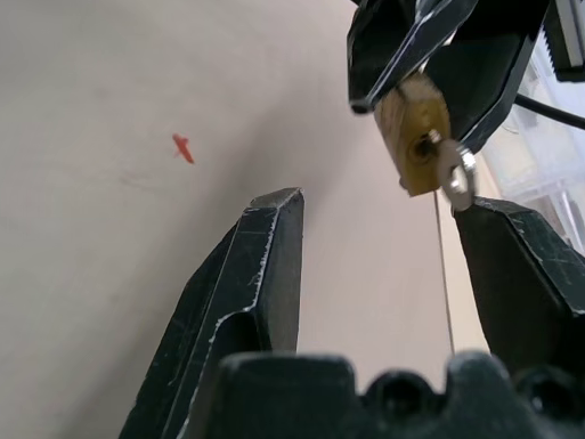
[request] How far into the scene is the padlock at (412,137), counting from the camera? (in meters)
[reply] 0.090 meters
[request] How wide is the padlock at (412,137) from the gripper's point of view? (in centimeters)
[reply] 1.4 centimeters
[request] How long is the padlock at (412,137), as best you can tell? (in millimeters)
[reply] 23 millimeters
